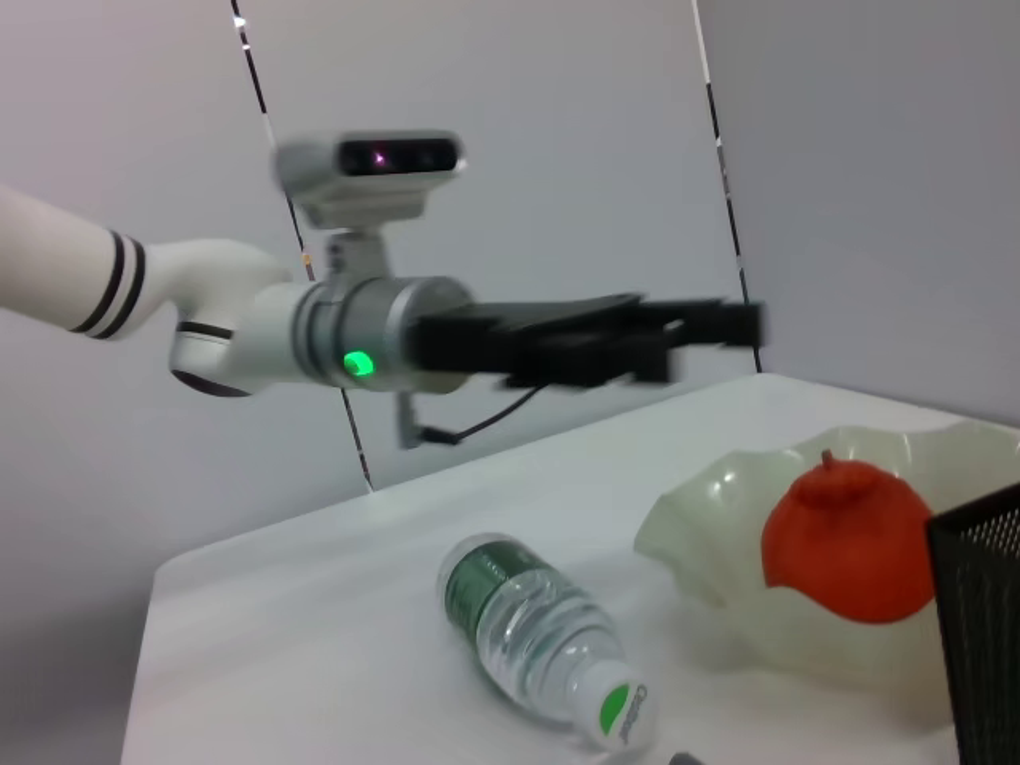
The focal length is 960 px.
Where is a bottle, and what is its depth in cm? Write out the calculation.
Pixel: (542, 639)
Opposite edges: (502, 694), (595, 601)
Apparent span = sqrt((595 - 502)^2 + (694 - 601)^2) = 132 px
Real span ≈ 6.1 cm
Depth = focal length * real span / apparent span = 960 * 6.1 / 132 = 44.4 cm
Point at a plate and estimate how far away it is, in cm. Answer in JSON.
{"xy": [717, 528], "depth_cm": 53.9}
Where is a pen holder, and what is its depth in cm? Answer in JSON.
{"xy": [980, 623], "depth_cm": 29.9}
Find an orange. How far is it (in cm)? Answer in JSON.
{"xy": [845, 544], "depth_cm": 46.0}
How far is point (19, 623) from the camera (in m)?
0.820
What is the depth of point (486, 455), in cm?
92.8
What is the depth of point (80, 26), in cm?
76.7
